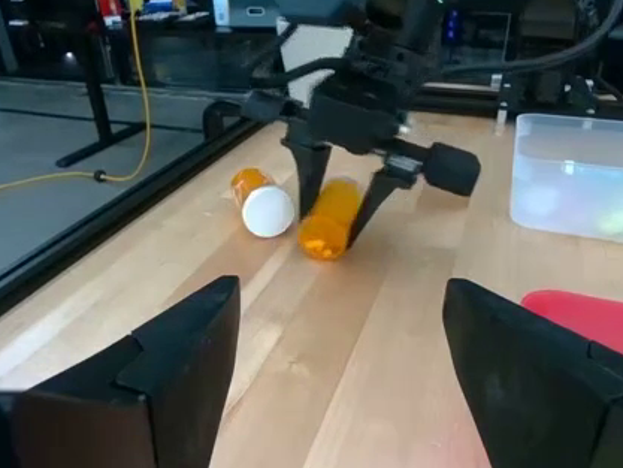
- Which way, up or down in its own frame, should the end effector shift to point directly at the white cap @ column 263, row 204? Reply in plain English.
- To aim directly at the white cap @ column 263, row 204, the end effector must shift, in its own frame, down.
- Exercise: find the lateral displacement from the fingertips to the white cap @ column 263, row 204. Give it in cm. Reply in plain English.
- The side offset from the fingertips to the white cap @ column 263, row 204 works out to 4.3 centimetres to the left.
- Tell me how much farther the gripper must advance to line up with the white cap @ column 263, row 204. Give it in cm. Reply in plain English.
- Depth-wise, along the approach, the white cap @ column 263, row 204 lies in front of the fingers by 28.8 centimetres.
